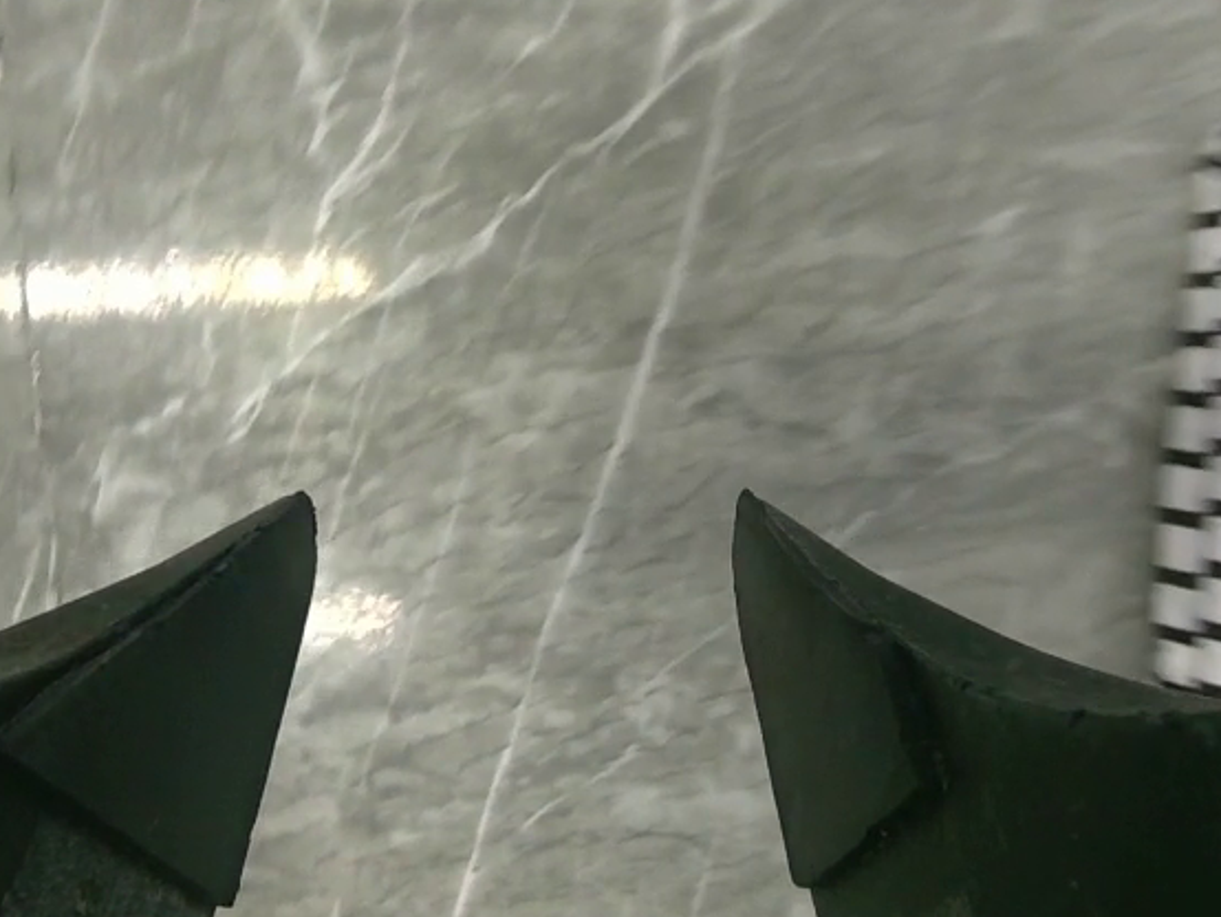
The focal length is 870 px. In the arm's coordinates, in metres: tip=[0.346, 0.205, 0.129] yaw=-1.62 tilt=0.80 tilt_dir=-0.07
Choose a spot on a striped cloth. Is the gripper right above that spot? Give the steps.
Striped cloth: pixel (1197, 527)
Where the gripper would land: (531, 445)
Offset right in the picture ≈ 0.215 m
Offset up in the picture ≈ -0.028 m
Picture right, in the arm's axes = (cos(yaw), sin(yaw)) = (cos(-1.62), sin(-1.62)) = (-0.049, -0.999)
Picture up, in the arm's axes = (-sin(yaw), cos(yaw)) = (0.999, -0.049)
Move = offset right · picture right + offset up · picture up = 0.215 · (-0.049, -0.999) + (-0.028) · (0.999, -0.049) = (-0.039, -0.213) m
New position = tip + move = (0.346, 0.205) + (-0.039, -0.213) = (0.307, -0.008) m
Length of the move = √((-0.039)² + (-0.213)²) = 0.217 m
Lined up (within 0.02 m)? 0.217 ≥ 0.02, so no
